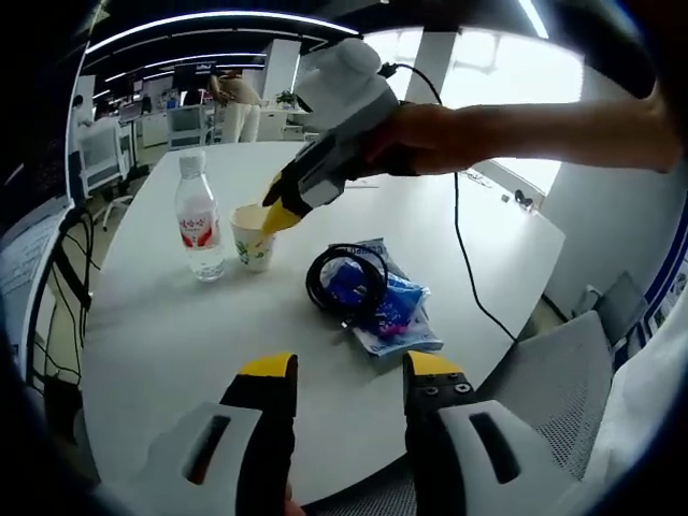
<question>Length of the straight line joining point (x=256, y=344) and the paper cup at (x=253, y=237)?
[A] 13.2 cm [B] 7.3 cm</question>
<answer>A</answer>
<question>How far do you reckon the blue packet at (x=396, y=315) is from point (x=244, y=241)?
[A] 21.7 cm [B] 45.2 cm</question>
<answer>A</answer>
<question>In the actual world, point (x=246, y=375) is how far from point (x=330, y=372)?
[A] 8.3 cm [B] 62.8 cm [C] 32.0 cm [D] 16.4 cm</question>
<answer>D</answer>
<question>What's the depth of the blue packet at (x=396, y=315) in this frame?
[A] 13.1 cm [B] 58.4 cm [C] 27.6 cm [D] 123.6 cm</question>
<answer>C</answer>
